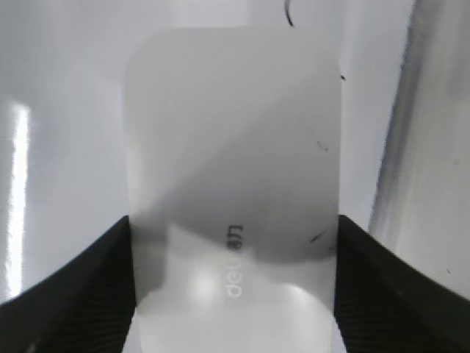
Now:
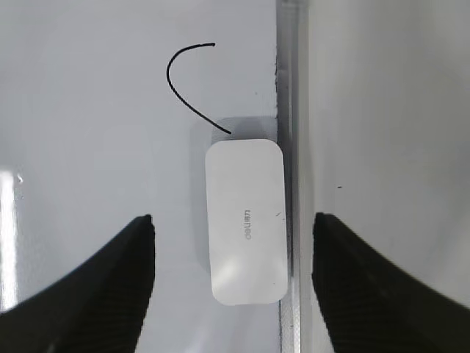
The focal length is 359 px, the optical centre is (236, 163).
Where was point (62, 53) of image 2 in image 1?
out of view
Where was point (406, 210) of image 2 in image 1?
out of view
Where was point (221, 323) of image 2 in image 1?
hidden
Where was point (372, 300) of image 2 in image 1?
on the gripper
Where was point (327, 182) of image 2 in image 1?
[439, 150]
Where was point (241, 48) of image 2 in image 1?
out of view
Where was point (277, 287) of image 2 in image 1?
hidden
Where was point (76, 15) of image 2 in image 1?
out of view
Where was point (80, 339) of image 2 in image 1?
on the gripper
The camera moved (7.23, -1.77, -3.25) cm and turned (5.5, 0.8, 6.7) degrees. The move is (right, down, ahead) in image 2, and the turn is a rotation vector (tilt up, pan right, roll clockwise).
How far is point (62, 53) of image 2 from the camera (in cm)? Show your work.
Same point in image 1: out of view, so can't triangulate
Estimated depth ≈ 30.0 cm
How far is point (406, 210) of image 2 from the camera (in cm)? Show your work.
Same point in image 1: out of view, so can't triangulate
Estimated depth ≈ 32.0 cm
